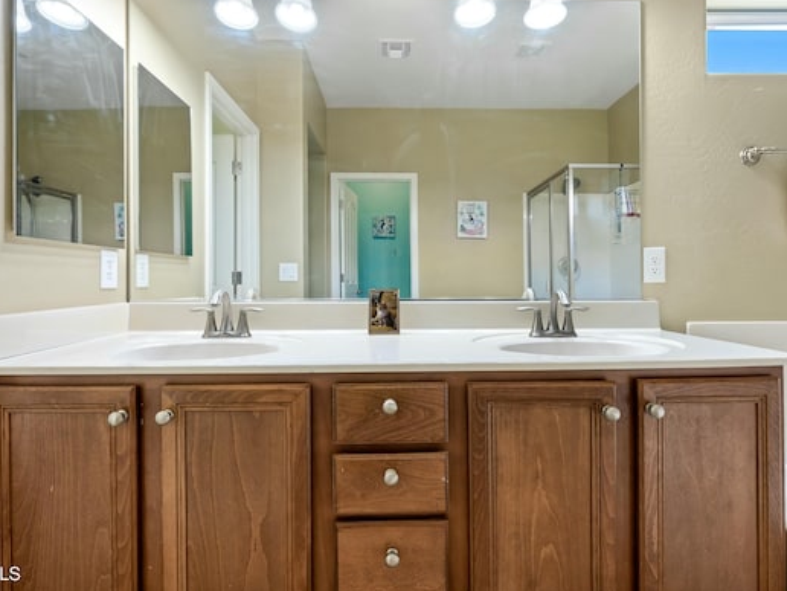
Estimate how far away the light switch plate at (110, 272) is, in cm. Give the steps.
Endpoints: (109, 249), (109, 289)
Physical span ~ 13.5 cm
Span in the image = 289 - 249 = 40 px
Focal length ~ 440 px
Depth = focal length * physical span / span in the image = 440 * 13.5 / 40 = 148.5 cm
